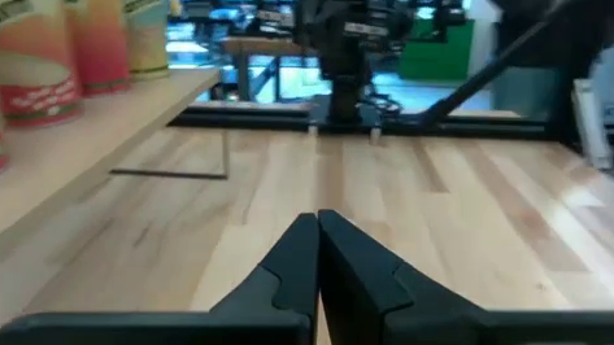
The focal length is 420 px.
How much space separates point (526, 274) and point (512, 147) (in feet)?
1.19

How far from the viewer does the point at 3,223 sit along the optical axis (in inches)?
6.49

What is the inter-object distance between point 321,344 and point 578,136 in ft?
2.02

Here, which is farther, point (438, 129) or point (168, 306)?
point (438, 129)

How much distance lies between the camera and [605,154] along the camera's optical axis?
0.65 m

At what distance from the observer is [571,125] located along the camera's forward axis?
714mm

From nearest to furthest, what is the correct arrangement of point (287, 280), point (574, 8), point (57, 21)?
point (287, 280), point (57, 21), point (574, 8)

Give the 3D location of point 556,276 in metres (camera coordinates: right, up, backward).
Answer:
(0.225, -0.094, -0.400)

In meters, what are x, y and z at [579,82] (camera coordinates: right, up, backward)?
(0.430, 0.144, -0.690)

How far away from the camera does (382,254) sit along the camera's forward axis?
8.1cm

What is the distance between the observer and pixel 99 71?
1.166 feet

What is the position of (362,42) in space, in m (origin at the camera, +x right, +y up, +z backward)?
(0.074, 0.175, -0.565)

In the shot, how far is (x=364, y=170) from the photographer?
60.5cm

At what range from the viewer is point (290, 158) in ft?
2.07

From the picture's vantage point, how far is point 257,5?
1.854 feet

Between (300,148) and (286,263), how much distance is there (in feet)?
1.97

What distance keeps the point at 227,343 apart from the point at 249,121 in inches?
28.62

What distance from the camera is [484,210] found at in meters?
0.51

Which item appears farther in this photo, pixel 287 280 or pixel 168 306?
pixel 168 306

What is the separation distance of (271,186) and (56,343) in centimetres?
51.1

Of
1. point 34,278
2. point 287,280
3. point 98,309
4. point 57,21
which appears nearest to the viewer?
point 287,280

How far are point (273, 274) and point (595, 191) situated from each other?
2.055 feet

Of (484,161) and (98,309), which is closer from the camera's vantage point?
(98,309)
